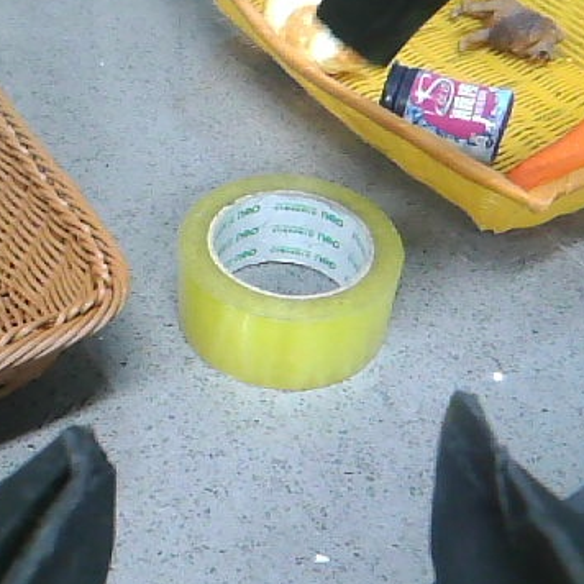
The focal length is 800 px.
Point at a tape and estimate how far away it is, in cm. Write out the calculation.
Pixel: (269, 338)
Edge pixels: (179, 282), (397, 282)
Span in pixels = 397 - 179 = 218 px
True span ≈ 10.2 cm
Distance from the camera = focal length * true span / span in pixels = 800 * 10.2 / 218 = 37.4 cm
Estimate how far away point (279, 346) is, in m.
0.365
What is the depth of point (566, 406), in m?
0.394
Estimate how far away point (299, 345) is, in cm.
36.4
